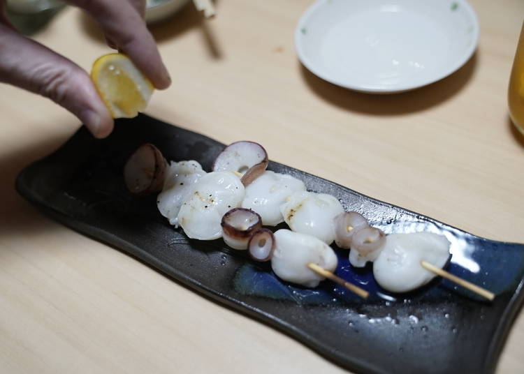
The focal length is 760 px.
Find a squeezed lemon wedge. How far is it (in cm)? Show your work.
Position in the image: (121, 85)
Endpoints: (100, 56), (140, 111)
Size in pixels = √((140 - 100)² + (111 - 56)²) = 68 px
True size ≈ 2.9 cm
Distance = focal length × true size / size in pixels = 760 × 2.9 / 68 = 32.4 cm
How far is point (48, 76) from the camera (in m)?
0.313
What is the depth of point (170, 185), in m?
0.361
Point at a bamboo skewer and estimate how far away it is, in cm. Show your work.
Position in the image: (458, 280)
Endpoints: (420, 262), (494, 298)
Size in pixels = √((494 - 420)² + (298 - 262)²) = 82 px
True size ≈ 3.3 cm
Distance = focal length × true size / size in pixels = 760 × 3.3 / 82 = 30.6 cm
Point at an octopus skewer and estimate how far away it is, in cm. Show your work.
Position in the image: (280, 203)
Endpoints: (126, 164), (492, 295)
Size in pixels = √((492 - 126)² + (295 - 164)²) = 389 px
True size ≈ 17.0 cm
Distance = focal length × true size / size in pixels = 760 × 17.0 / 389 = 33.2 cm
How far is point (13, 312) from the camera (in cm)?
35.0
